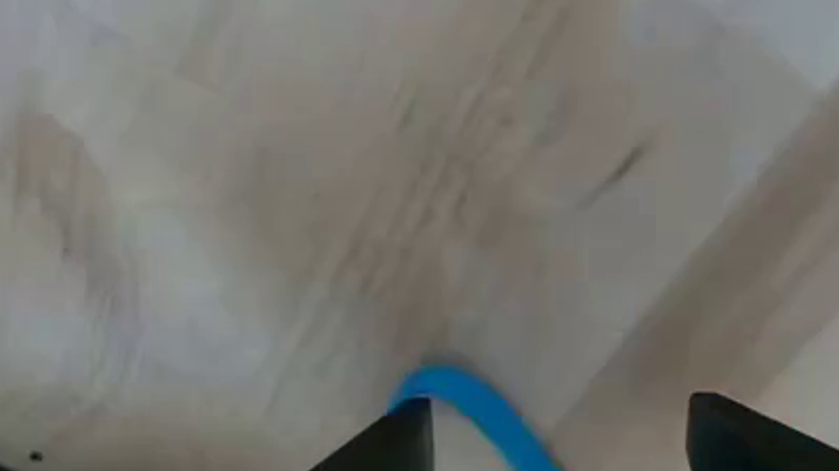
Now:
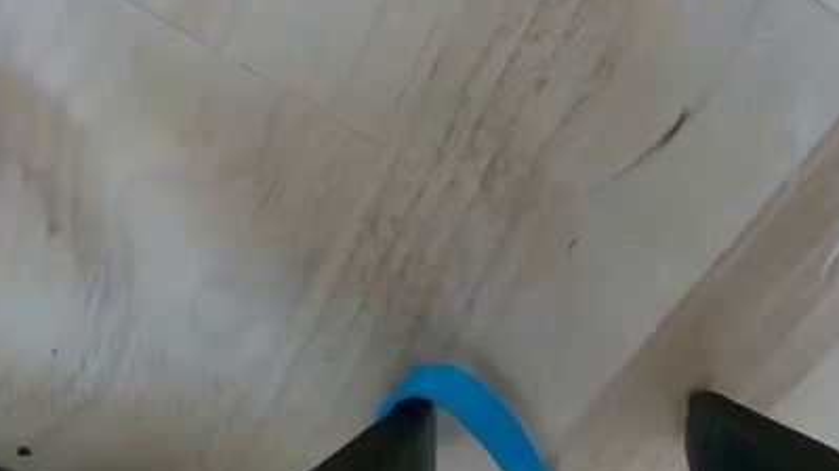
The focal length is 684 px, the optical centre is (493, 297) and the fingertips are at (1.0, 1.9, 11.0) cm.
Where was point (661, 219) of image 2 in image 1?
[622, 240]
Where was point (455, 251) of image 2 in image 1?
[433, 269]
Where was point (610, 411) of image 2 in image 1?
[594, 405]
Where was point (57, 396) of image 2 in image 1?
[68, 404]
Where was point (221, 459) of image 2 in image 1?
[222, 461]
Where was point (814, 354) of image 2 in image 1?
[786, 354]
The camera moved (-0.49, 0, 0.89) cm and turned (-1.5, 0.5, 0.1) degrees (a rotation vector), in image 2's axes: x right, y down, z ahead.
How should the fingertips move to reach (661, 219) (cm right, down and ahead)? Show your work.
Match in image 1: (622, 240)
Lens distortion: small
With the camera's turn undone = (622, 240) rotated by (1.5, -0.5, -0.1) degrees = (616, 222)
Disparity in x = 616 − 661 = -45 px
Pixels from centre = 616 − 493 = 123 px
Depth = (focal length × move right − pixels from centre × move ahead) ÷ disparity = (684 × (-0.49) − 123 × 0.89) ÷ (-45) = (-335.16 − 109.47) ÷ (-45) = -444.63 ÷ (-45) = 9.9 cm
Right of the camera = (x − centre x) × depth ÷ focal length = (661 − 493) × 9.9 ÷ 684 = 2.4 cm
Down from the camera = (y − centre y) × depth ÷ focal length = (219 − 297) × 9.9 ÷ 684 = -1.1 cm
From the fingertips = (right, down, depth) − fingertips = (2.4, -1.1, 9.9) − (1.0, 1.9, 11.0) = (1.4, -3.0, -1.1) cm
Would the fingertips close on that exact spot? no
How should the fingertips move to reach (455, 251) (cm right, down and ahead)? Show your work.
Match in image 1: (433, 269)
Lens distortion: small
With the camera's turn undone = (433, 269) rotated by (1.5, -0.5, -0.1) degrees = (427, 251)
Disparity in x = 427 − 455 = -28 px
Pixels from centre = 427 − 493 = -66 px
Depth = (focal length × move right − pixels from centre × move ahead) ÷ disparity = (684 × (-0.49) − (-66) × 0.89) ÷ (-28) = (-335.16 − (-58.74)) ÷ (-28) = -276.42 ÷ (-28) = 9.9 cm
Right of the camera = (x − centre x) × depth ÷ focal length = (455 − 493) × 9.9 ÷ 684 = -0.5 cm
Down from the camera = (y − centre y) × depth ÷ focal length = (251 − 297) × 9.9 ÷ 684 = -0.7 cm
From the fingertips = (right, down, depth) − fingertips = (-0.5, -0.7, 9.9) − (1.0, 1.9, 11.0) = (-1.5, -2.6, -1.1) cm
Would the fingertips close on that exact spot? no
